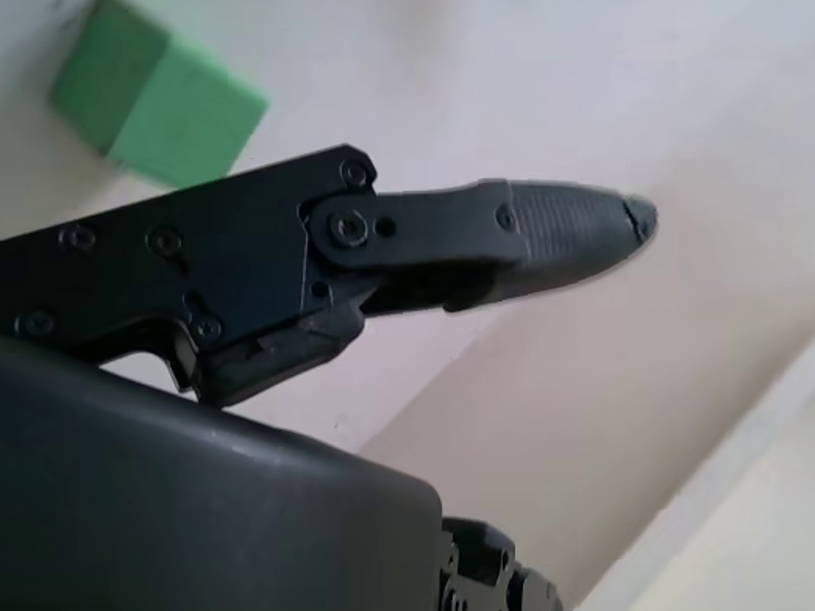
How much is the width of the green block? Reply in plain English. roughly 44 millimetres
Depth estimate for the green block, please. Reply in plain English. Somewhere near 204 millimetres.
